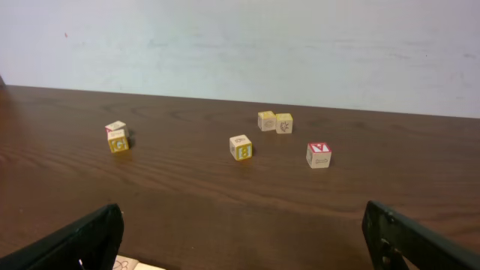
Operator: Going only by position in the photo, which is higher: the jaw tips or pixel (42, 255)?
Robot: The jaw tips.
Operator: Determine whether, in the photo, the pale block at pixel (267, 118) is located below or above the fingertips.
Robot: Above.
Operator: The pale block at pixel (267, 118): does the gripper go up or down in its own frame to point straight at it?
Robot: Down.
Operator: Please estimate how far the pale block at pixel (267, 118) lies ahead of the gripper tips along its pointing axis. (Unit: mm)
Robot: 379 mm.
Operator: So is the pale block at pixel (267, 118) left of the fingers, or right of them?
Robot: Right.
